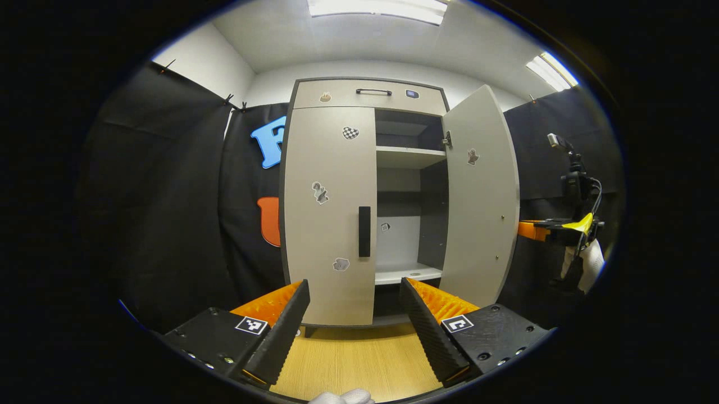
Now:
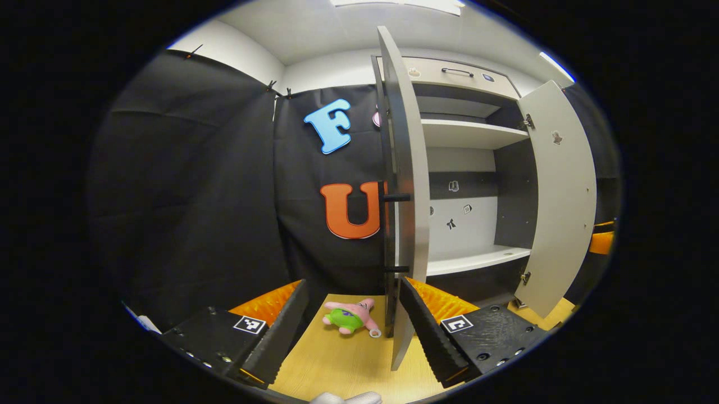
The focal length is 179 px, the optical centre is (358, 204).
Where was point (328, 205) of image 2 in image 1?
[263, 216]
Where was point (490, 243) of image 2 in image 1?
[413, 261]
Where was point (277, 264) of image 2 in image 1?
[220, 265]
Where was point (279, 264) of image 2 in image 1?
[222, 265]
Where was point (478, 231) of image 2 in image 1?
[398, 249]
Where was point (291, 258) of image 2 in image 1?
[233, 261]
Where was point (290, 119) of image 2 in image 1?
[240, 133]
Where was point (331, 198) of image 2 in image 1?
[265, 210]
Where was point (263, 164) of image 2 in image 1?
[211, 175]
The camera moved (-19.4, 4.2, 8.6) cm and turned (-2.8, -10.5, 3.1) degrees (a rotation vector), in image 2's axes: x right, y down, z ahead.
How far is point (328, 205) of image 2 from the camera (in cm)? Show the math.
Match in image 1: (263, 216)
Lens distortion: too large to triangulate
Estimated depth: about 84.7 cm
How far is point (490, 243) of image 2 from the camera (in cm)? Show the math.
Match in image 1: (413, 261)
Lens distortion: too large to triangulate
Estimated depth: about 63.7 cm
